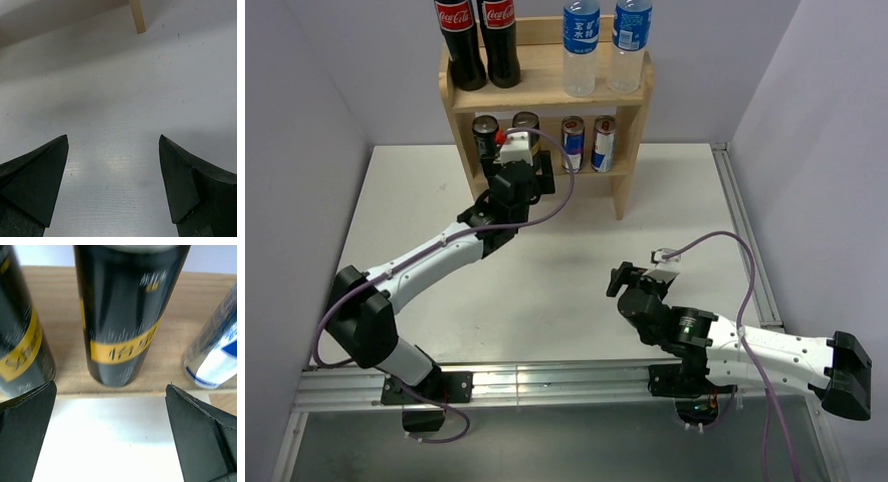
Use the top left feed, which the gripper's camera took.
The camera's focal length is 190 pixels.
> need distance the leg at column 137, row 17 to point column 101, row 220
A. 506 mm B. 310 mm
B
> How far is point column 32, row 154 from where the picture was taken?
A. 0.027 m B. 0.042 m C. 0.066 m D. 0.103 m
D
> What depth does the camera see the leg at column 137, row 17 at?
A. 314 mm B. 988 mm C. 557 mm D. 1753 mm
A
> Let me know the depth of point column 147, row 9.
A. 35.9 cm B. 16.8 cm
A
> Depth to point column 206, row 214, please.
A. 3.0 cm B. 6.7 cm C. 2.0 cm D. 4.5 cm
B
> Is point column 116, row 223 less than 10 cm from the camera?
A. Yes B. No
B
